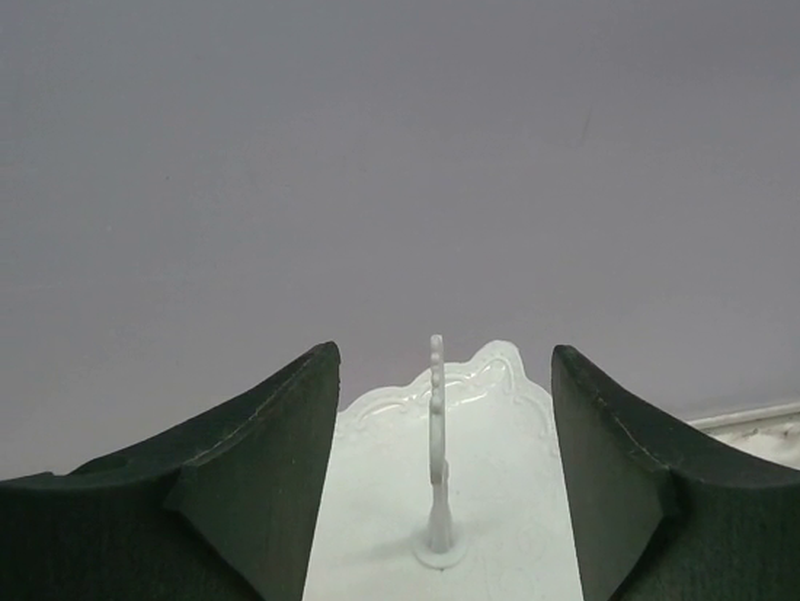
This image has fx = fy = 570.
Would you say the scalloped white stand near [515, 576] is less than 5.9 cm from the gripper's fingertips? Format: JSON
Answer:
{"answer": false}
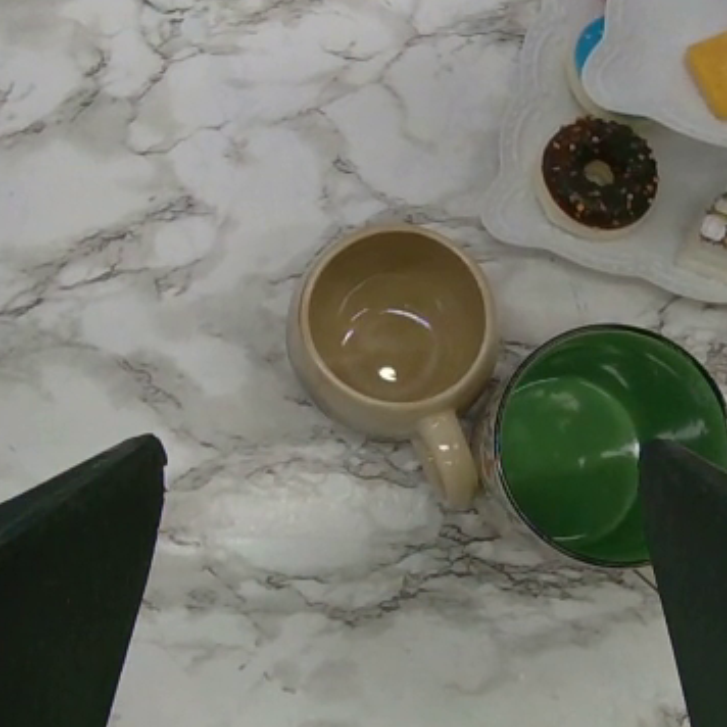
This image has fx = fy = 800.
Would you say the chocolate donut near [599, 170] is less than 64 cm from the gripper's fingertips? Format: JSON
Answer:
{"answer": true}
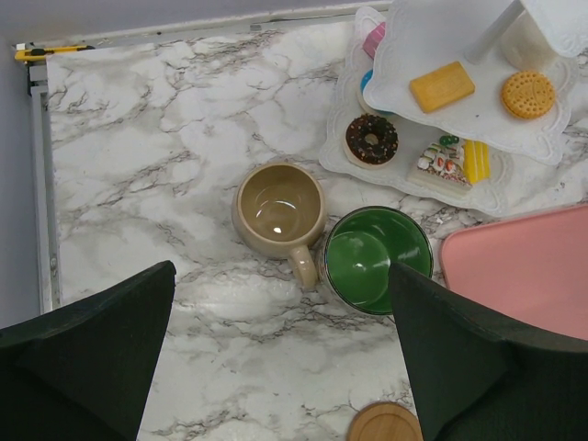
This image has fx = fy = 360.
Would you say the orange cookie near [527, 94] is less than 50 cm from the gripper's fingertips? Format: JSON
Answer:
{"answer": true}
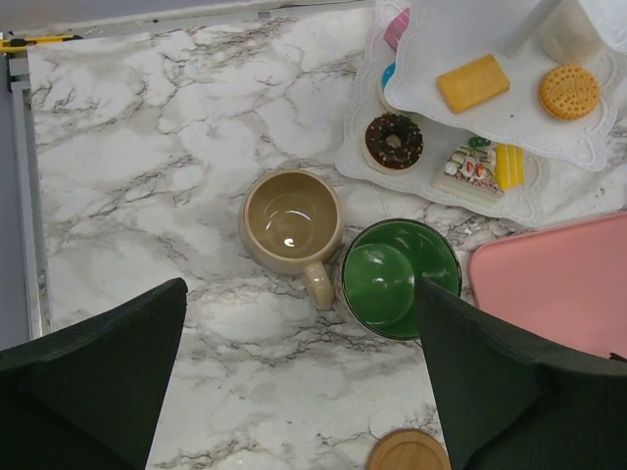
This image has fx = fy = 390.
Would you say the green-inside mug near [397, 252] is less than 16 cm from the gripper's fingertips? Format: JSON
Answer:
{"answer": false}
